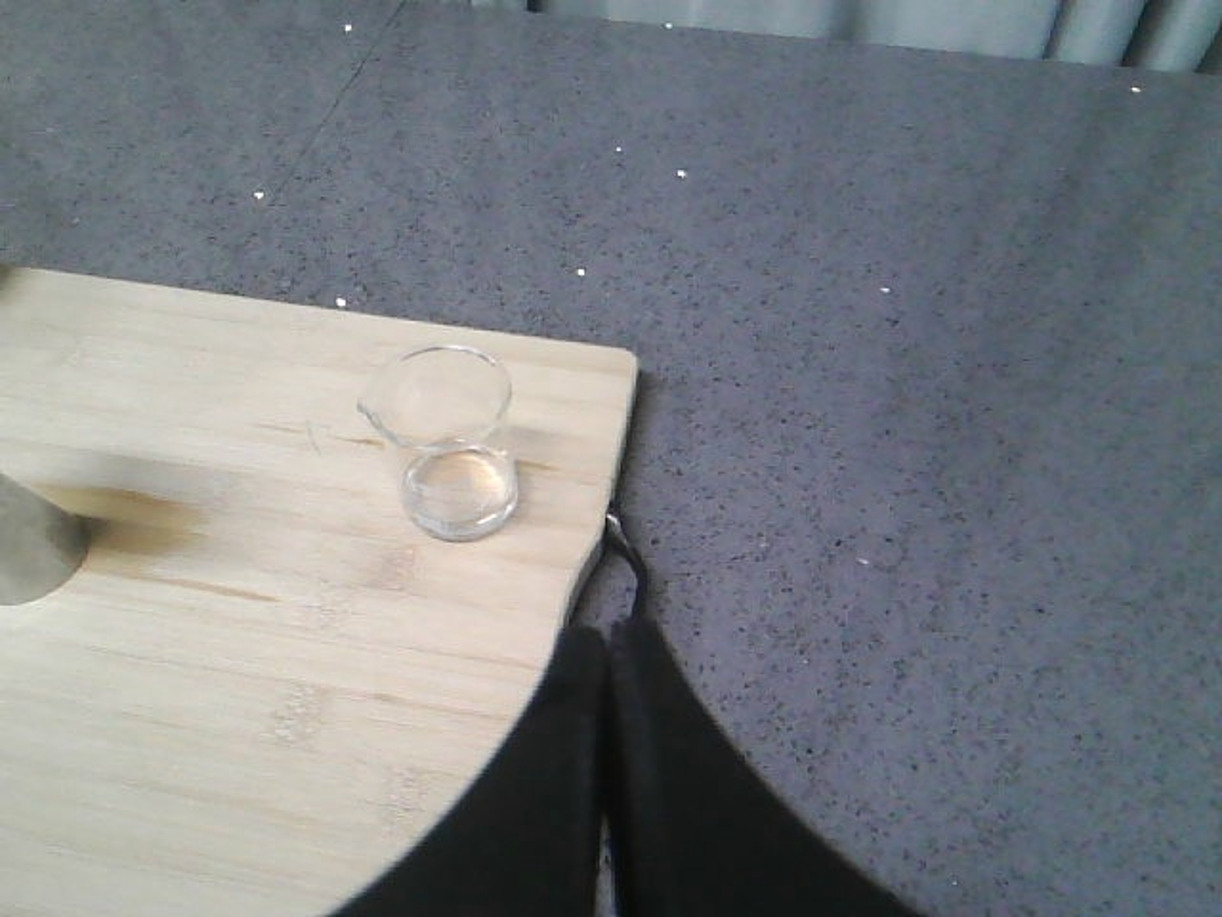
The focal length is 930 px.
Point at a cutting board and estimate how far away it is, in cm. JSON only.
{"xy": [270, 679], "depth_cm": 31.7}
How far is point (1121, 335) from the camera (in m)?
0.45
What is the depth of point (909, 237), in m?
0.50
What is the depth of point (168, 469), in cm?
37.3
